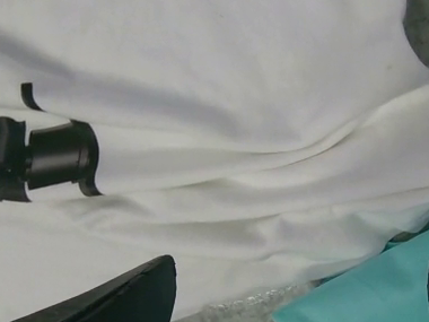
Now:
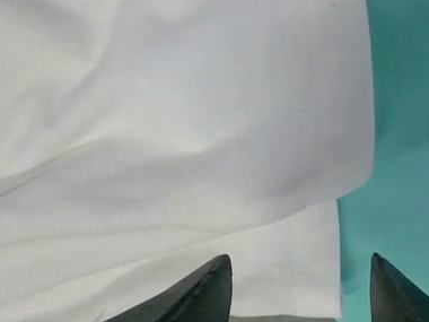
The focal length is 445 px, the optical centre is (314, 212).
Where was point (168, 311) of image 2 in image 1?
on the gripper
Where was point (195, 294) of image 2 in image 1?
on the gripper
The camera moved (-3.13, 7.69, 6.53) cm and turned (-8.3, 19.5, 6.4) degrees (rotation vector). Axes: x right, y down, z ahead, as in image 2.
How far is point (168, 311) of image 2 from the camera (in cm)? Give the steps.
Match in image 1: it moves with the camera, so can't triangulate
Depth by eye ≈ 9.5 cm
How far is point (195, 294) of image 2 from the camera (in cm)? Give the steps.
Match in image 1: it moves with the camera, so can't triangulate
Depth by eye ≈ 10.6 cm
